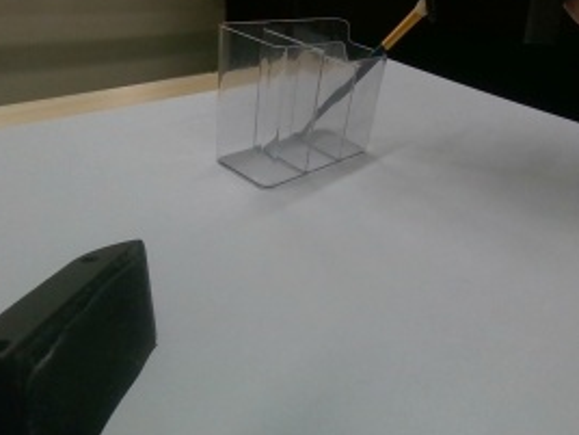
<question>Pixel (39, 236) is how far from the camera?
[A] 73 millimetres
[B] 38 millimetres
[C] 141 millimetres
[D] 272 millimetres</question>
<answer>[D] 272 millimetres</answer>
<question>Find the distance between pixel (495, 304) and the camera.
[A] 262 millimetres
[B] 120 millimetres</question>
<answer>[A] 262 millimetres</answer>
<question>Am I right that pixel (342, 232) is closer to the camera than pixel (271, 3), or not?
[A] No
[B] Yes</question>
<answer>[B] Yes</answer>
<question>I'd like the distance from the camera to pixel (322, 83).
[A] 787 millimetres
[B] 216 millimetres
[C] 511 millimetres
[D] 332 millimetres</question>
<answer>[D] 332 millimetres</answer>
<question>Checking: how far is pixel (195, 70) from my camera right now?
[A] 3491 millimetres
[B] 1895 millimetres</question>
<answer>[B] 1895 millimetres</answer>
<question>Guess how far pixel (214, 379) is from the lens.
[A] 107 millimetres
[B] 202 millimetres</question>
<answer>[B] 202 millimetres</answer>
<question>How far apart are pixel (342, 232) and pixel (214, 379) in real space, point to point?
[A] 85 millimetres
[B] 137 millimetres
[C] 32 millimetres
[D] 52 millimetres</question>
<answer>[B] 137 millimetres</answer>
